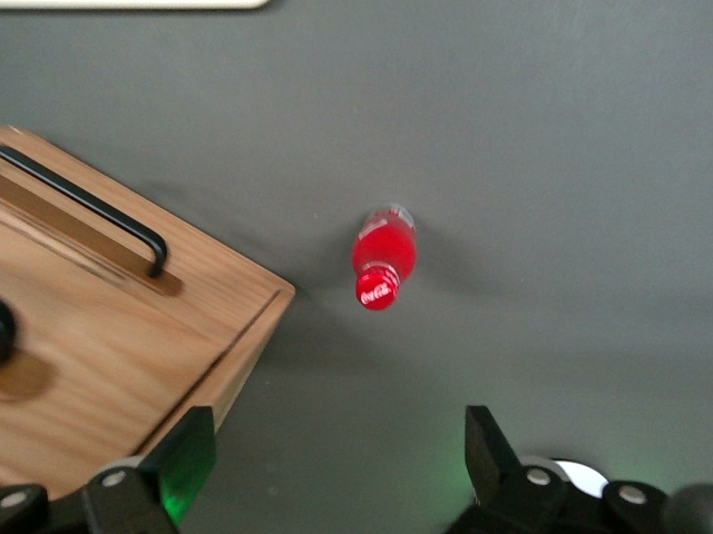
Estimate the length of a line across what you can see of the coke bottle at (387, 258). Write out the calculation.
Physical size ≈ 5.1 cm
Edges: (352, 258), (416, 258)
Size in the image = 416 − 352 = 64 px
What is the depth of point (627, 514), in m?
0.082
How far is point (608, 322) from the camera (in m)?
0.465
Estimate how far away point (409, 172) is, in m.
0.431
